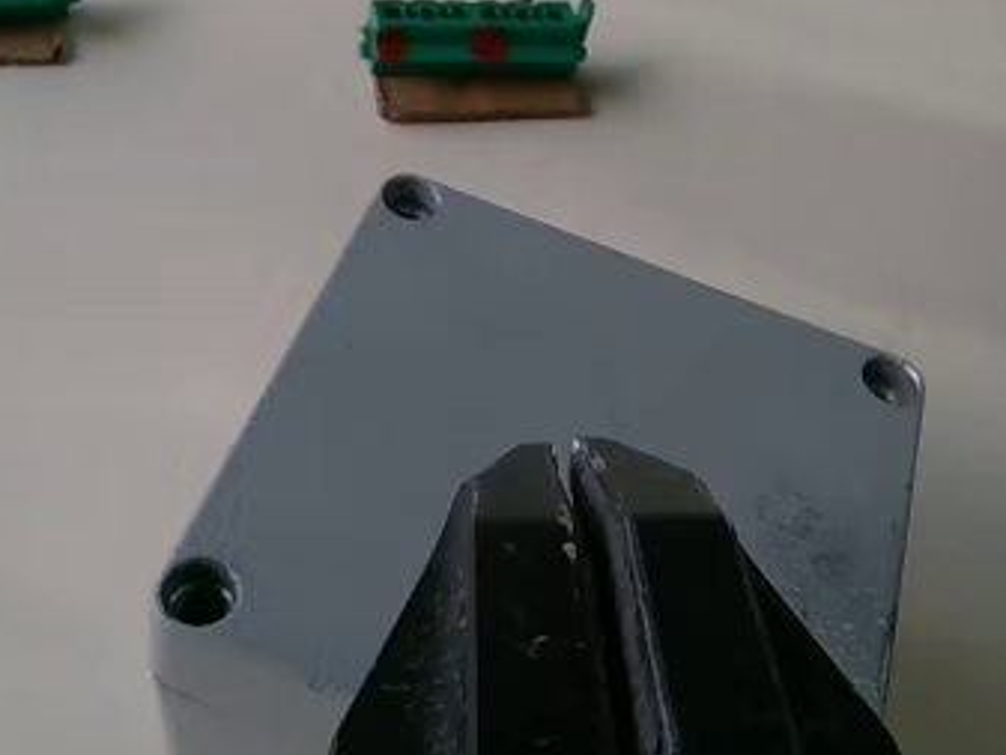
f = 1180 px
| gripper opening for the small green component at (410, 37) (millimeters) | 15 |
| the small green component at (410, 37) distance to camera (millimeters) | 240 |
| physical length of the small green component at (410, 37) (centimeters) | 5 |
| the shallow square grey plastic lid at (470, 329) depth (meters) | 0.15 |
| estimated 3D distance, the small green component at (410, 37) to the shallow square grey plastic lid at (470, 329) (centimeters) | 11 |
